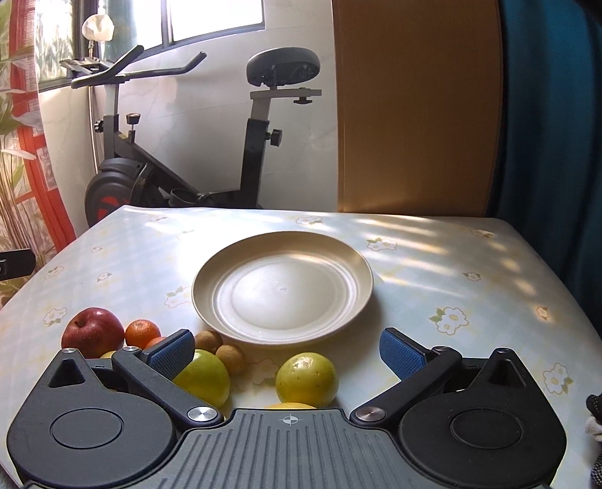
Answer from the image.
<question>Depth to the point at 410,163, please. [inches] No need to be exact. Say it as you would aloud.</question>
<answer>nineteen inches</answer>
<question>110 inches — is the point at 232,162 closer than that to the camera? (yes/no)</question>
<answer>yes</answer>
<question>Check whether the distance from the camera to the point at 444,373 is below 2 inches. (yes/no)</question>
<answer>no</answer>
